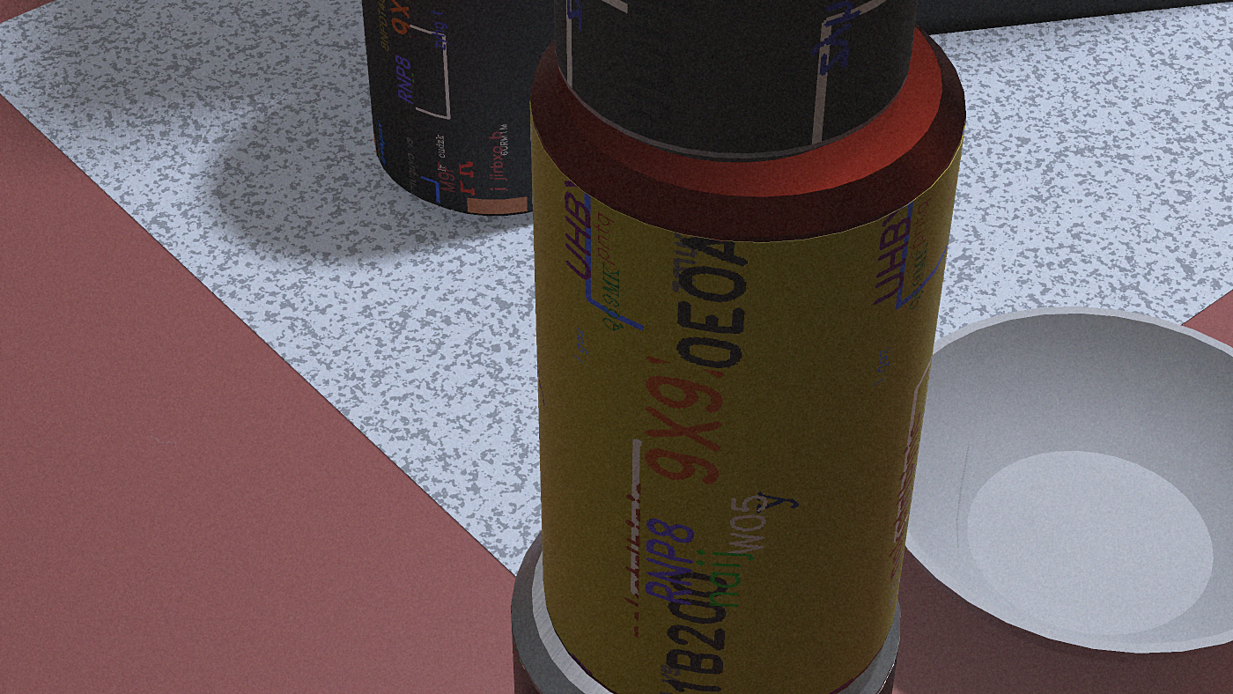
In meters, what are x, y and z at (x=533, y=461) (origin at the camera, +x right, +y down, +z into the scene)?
(-0.024, 0.033, 0.641)

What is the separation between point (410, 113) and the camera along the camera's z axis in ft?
2.276

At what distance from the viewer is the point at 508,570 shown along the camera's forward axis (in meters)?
0.612

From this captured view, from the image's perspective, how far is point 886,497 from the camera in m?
0.367

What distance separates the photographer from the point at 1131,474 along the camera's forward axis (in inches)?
24.92

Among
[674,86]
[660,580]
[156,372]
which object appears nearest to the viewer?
[674,86]

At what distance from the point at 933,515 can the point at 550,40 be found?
0.608 ft

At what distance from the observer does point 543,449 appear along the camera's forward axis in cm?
37.9

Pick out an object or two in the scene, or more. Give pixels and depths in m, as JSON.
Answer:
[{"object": "can", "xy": [734, 389], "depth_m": 0.334}]

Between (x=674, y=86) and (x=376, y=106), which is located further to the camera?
(x=376, y=106)

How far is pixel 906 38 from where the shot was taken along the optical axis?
0.317 metres

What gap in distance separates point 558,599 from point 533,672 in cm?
2.0

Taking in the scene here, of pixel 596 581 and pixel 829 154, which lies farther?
pixel 596 581

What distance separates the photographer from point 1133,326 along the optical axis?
2.090 feet

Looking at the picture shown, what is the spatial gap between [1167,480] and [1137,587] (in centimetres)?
4.3

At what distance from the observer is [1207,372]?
2.070 feet

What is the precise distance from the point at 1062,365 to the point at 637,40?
36.4 cm

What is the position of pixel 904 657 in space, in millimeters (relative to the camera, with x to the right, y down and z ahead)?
(77, 83, 591)
